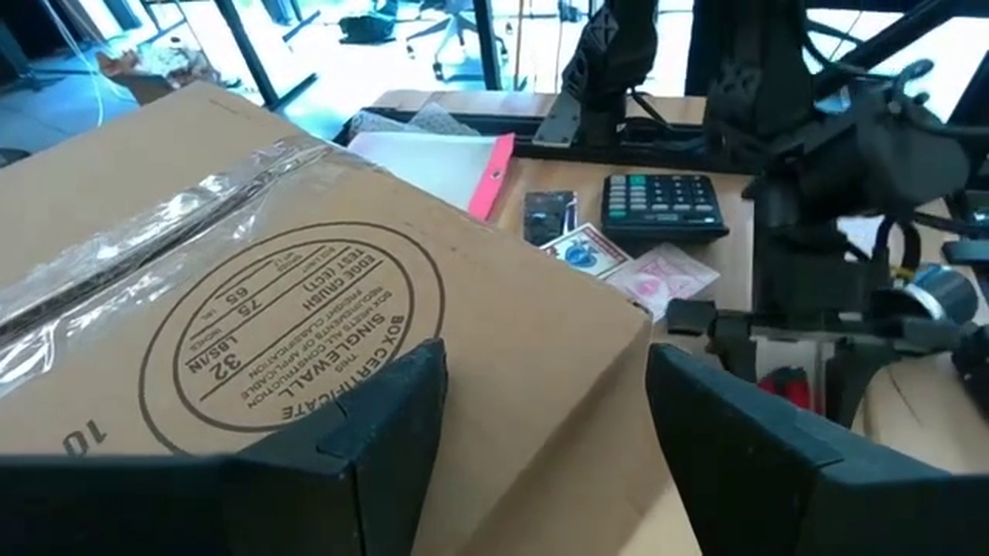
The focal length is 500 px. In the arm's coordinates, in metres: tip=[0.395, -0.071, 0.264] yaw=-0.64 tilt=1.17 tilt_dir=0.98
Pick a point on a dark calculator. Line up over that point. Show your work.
Dark calculator: at (660, 209)
Where the gripper would land: (545, 369)
Offset right in the picture: about 0.130 m
Offset up in the picture: about 0.360 m
Picture right, in the arm's axes = (cos(yaw), sin(yaw)) = (cos(-0.64), sin(-0.64)) = (0.802, -0.597)
Picture up, in the arm's axes = (-sin(yaw), cos(yaw)) = (0.597, 0.802)
Move = offset right * picture right + offset up * picture up = 0.130 * (0.802, -0.597) + 0.360 * (0.597, 0.802) = (0.319, 0.211) m
New position = tip + move = (0.395, -0.071) + (0.319, 0.211) = (0.714, 0.140) m
Length of the move = sqrt(0.319^2 + 0.211^2) = 0.382 m
Lined up before moving (within 0.02 m)? 0.382 >= 0.02, so no
